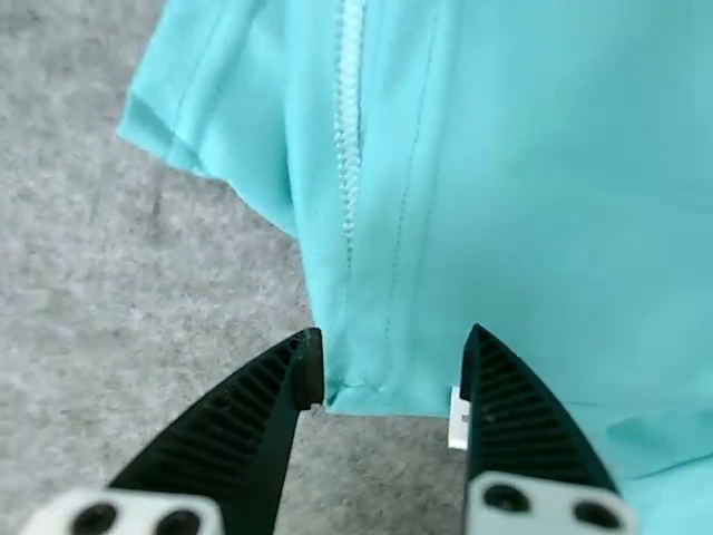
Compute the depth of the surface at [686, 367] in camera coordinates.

The surface at [686, 367] sits about 15 centimetres away.

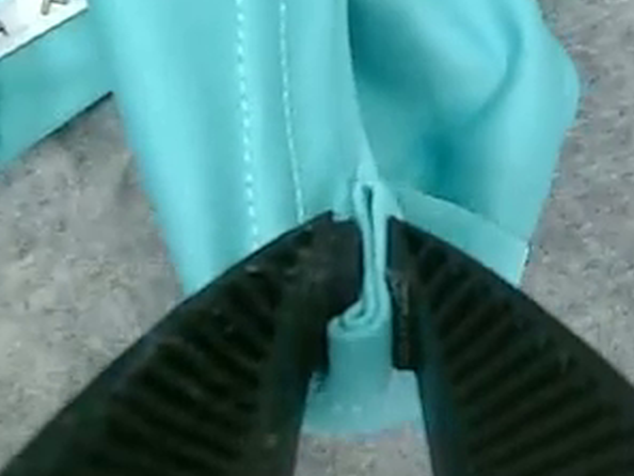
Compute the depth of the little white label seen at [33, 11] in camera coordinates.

The little white label seen at [33, 11] sits about 19 centimetres away.

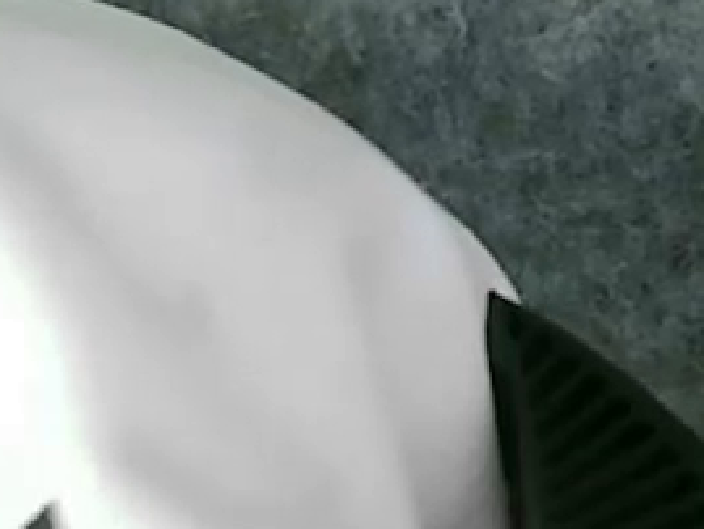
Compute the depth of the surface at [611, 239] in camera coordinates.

The surface at [611, 239] sits about 14 centimetres away.

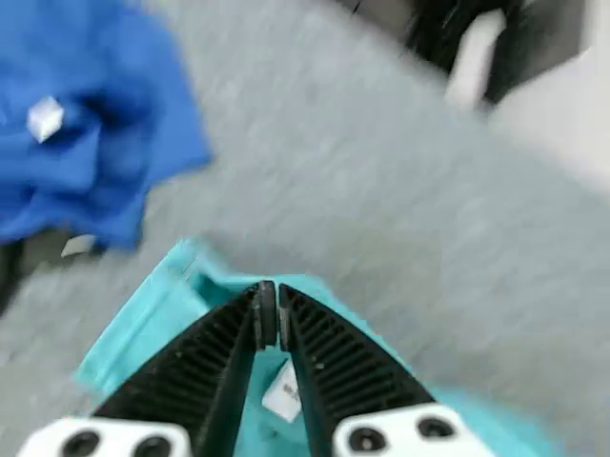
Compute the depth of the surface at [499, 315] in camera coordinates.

The surface at [499, 315] sits about 39 centimetres away.

